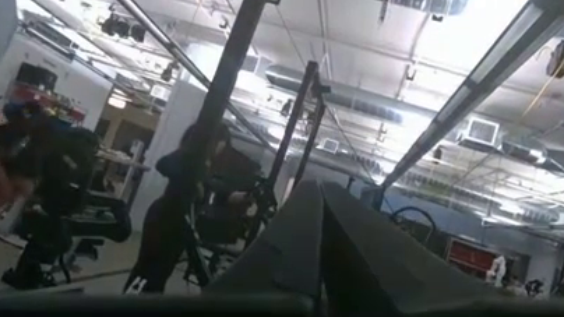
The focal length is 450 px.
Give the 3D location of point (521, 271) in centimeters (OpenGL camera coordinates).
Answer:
(254.4, -119.7, -492.1)

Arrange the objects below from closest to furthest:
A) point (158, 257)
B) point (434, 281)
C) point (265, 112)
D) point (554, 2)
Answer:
1. point (434, 281)
2. point (158, 257)
3. point (554, 2)
4. point (265, 112)

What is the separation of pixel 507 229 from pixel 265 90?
3.03m

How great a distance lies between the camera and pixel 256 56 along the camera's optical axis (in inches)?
193.22

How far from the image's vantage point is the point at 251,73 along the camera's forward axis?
4.95 m

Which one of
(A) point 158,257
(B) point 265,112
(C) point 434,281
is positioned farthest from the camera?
(B) point 265,112

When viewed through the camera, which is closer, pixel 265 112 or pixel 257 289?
pixel 257 289

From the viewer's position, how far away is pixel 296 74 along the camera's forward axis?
5.06 m

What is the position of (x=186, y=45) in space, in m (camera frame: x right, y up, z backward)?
(-1.073, 1.269, -4.980)

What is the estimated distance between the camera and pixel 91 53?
16.274ft

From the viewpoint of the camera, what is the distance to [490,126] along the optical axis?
504.1cm

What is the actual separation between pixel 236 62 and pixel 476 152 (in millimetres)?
4754

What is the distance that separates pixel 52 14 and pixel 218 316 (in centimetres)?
538.9

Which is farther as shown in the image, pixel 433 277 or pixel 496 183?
pixel 496 183

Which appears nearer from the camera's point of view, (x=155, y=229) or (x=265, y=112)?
(x=155, y=229)

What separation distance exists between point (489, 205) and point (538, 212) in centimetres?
52.4

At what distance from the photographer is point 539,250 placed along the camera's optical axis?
16.255ft

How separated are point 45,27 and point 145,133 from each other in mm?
1514

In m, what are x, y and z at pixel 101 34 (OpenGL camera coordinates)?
(-2.036, 1.400, -4.956)

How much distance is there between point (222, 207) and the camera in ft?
7.87

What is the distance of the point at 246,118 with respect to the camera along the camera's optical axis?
16.200 ft

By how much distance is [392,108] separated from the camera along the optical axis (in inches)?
199.20

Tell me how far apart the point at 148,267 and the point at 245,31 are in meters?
0.49
